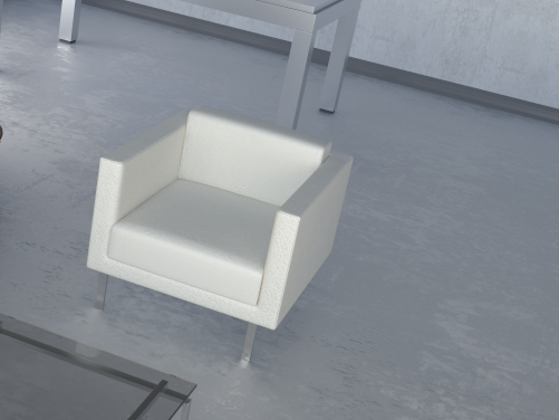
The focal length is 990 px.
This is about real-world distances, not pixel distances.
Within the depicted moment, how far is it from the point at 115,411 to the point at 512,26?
5.54m

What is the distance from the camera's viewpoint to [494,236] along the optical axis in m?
5.19

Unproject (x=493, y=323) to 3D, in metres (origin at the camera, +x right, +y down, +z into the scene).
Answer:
(0.90, 0.48, 4.23)

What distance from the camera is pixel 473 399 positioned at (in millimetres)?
3620

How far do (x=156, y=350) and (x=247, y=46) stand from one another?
4959 millimetres

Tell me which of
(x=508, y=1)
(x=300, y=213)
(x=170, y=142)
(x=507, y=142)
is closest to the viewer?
(x=300, y=213)

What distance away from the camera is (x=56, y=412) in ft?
8.87

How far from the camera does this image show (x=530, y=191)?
598cm

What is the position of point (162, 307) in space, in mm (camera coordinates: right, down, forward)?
(-451, 376, 3777)

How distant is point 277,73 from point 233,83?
59 centimetres

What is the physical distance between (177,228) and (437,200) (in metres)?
2.34

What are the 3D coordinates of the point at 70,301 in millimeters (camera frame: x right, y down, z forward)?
(-787, 343, 3680)

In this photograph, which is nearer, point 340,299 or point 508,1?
point 340,299

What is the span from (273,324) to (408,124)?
3.63 metres

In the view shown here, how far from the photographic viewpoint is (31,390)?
2777 millimetres

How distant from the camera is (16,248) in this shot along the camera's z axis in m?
3.99

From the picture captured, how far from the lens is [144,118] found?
5858 mm

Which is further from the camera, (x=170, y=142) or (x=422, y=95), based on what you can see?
(x=422, y=95)

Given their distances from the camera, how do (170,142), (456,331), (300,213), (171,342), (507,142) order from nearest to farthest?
(300,213)
(171,342)
(170,142)
(456,331)
(507,142)

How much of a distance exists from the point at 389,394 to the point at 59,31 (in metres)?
4.53

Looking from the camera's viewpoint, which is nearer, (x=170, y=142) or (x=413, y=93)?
(x=170, y=142)

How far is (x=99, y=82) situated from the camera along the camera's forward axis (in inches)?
251

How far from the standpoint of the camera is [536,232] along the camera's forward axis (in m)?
5.35
